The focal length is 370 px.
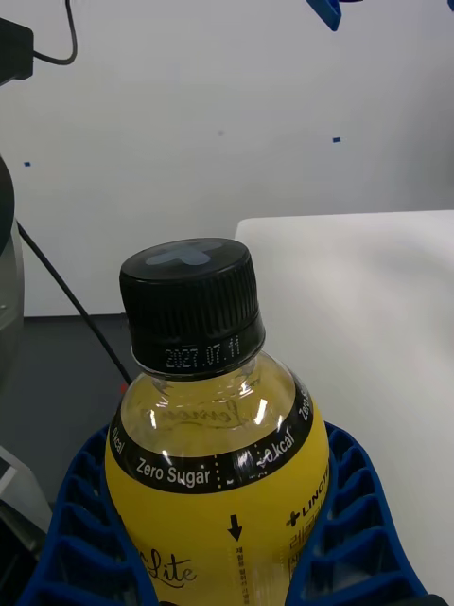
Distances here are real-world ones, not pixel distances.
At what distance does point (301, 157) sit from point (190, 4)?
2.301ft

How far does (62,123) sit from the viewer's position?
157.2cm

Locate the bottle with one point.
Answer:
(214, 446)

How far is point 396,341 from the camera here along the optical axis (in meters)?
0.41

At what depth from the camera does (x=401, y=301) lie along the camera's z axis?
0.50 m

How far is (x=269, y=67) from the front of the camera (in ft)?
4.73

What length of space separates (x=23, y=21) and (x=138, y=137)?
0.56 metres

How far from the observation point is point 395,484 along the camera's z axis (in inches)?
10.10

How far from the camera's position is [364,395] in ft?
1.11

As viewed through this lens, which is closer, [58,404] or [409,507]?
[409,507]

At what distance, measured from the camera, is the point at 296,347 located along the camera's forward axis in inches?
16.33

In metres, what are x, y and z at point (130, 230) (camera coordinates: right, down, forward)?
(-0.444, -0.360, 1.774)

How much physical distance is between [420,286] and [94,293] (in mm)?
1701

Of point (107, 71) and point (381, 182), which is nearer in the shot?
point (107, 71)

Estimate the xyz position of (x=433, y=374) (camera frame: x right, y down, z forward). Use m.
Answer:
(0.206, 0.067, 0.360)

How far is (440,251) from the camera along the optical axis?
642mm

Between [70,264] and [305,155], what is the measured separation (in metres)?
1.24
